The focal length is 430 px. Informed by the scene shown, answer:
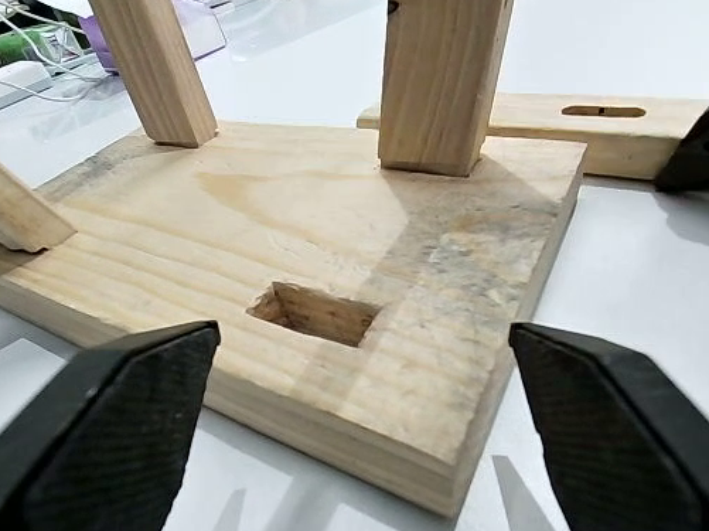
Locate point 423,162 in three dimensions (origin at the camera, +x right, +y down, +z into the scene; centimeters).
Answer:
(2.6, -3.8, 16.2)

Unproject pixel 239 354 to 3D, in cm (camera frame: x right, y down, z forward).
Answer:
(-2.9, 2.3, 10.7)

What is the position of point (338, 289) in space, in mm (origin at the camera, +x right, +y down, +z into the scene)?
(-4, 7, 120)

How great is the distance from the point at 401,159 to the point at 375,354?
90 mm

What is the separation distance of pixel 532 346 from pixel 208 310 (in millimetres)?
87

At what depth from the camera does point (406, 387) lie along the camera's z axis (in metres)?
0.091

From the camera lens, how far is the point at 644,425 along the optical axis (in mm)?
54

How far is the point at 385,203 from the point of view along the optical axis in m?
0.152

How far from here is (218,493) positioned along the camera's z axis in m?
0.106

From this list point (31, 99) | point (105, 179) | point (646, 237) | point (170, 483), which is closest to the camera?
point (170, 483)

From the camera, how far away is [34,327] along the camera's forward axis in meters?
0.172

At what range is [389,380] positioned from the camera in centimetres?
9.4

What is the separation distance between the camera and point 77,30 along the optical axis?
62.1cm

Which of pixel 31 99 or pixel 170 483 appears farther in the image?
pixel 31 99

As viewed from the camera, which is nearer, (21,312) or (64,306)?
(64,306)

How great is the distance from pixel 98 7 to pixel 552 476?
259 millimetres

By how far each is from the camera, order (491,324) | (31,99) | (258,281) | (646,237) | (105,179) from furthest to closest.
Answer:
(31,99), (105,179), (646,237), (258,281), (491,324)

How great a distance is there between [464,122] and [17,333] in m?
0.189

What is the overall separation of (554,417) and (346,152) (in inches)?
5.60

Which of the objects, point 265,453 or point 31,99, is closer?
point 265,453

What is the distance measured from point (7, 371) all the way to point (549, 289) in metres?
0.194

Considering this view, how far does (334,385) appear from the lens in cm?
9.5

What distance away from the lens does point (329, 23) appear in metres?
0.506
